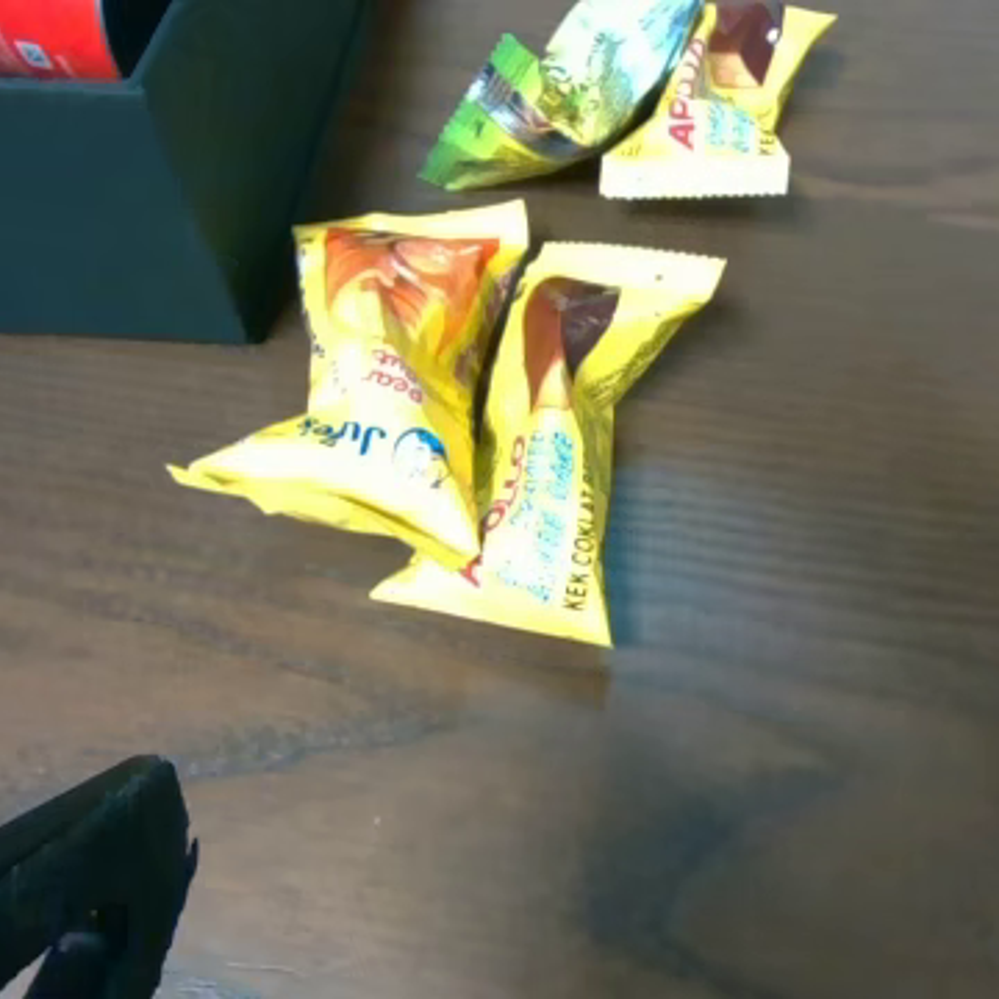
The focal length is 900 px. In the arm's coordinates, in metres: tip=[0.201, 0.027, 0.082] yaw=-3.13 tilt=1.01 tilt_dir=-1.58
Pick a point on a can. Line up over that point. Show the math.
Can: at (45, 40)
Where the gripper would land: (595, 944)
Gap right in the picture ≈ -0.127 m
Gap up in the picture ≈ 0.172 m
Picture right, in the arm's axes = (cos(yaw), sin(yaw)) = (cos(-3.13), sin(-3.13)) = (-1.000, -0.012)
Picture up, in the arm's axes = (-sin(yaw), cos(yaw)) = (0.012, -1.000)
Move = gap right * picture right + gap up * picture up = -0.127 * (-1.000, -0.012) + 0.172 * (0.012, -1.000) = (0.129, -0.170) m
Target = tip + move = (0.201, 0.027) + (0.129, -0.170) = (0.330, -0.143) m
Length of the move = sqrt(0.129^2 + (-0.170)^2) = 0.213 m
Already lined up (within 0.02 m)? 0.213 >= 0.02, so no
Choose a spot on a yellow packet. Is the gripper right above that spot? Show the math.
Yellow packet: at (606, 295)
Where the gripper would land: (595, 944)
Gap right in the picture ≈ 0.001 m
Gap up in the picture ≈ 0.140 m
Picture right, in the arm's axes = (cos(yaw), sin(yaw)) = (cos(-3.13), sin(-3.13)) = (-1.000, -0.012)
Picture up, in the arm's axes = (-sin(yaw), cos(yaw)) = (0.012, -1.000)
Move = gap right * picture right + gap up * picture up = 0.001 * (-1.000, -0.012) + 0.140 * (0.012, -1.000) = (0.001, -0.140) m
Target = tip + move = (0.201, 0.027) + (0.001, -0.140) = (0.202, -0.113) m
Length of the move = sqrt(0.001^2 + (-0.140)^2) = 0.140 m
Lined up (within 0.02 m)? 0.140 >= 0.02, so no
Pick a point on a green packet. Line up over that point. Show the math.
Green packet: at (550, 106)
Where the gripper would land: (595, 944)
Gap right in the picture ≈ -0.016 m
Gap up in the picture ≈ 0.212 m
Picture right, in the arm's axes = (cos(yaw), sin(yaw)) = (cos(-3.13), sin(-3.13)) = (-1.000, -0.012)
Picture up, in the arm's axes = (-sin(yaw), cos(yaw)) = (0.012, -1.000)
Move = gap right * picture right + gap up * picture up = -0.016 * (-1.000, -0.012) + 0.212 * (0.012, -1.000) = (0.019, -0.212) m
Target = tip + move = (0.201, 0.027) + (0.019, -0.212) = (0.220, -0.185) m
Length of the move = sqrt(0.019^2 + (-0.212)^2) = 0.213 m
Already lined up (within 0.02 m)? 0.213 >= 0.02, so no
